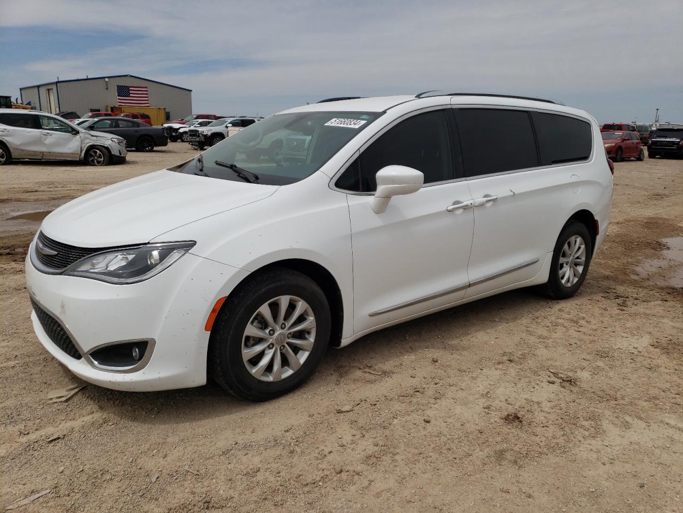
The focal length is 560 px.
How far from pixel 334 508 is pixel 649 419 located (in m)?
1.94

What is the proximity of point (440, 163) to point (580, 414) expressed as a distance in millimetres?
1850

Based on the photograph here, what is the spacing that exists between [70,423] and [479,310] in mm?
3288

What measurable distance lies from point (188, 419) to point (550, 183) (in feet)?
11.1

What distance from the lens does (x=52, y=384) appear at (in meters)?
3.36

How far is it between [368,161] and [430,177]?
0.53 meters

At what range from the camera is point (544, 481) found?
2.62m

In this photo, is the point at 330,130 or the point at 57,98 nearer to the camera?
the point at 330,130

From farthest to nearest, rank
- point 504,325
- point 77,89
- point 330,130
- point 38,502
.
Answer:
point 77,89
point 504,325
point 330,130
point 38,502

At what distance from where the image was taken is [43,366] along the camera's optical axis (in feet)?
11.7

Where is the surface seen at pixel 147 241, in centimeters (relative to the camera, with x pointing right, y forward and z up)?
(-98, 282, 7)

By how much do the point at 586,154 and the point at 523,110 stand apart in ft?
3.03

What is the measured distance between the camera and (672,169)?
888 inches

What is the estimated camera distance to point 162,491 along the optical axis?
250 centimetres

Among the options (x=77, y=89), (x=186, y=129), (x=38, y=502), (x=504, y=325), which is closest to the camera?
(x=38, y=502)

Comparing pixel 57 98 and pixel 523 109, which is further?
pixel 57 98

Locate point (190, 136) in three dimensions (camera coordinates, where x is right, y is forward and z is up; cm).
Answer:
(-762, 2817, 605)

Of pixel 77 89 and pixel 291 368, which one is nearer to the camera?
pixel 291 368

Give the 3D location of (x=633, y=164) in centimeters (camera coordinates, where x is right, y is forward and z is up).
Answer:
(1323, 2530, 418)

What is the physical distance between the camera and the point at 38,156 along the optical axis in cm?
1614

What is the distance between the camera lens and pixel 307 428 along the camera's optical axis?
3.00 metres

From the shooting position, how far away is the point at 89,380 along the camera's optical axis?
2.90 metres

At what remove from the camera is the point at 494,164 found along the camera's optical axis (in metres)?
4.26
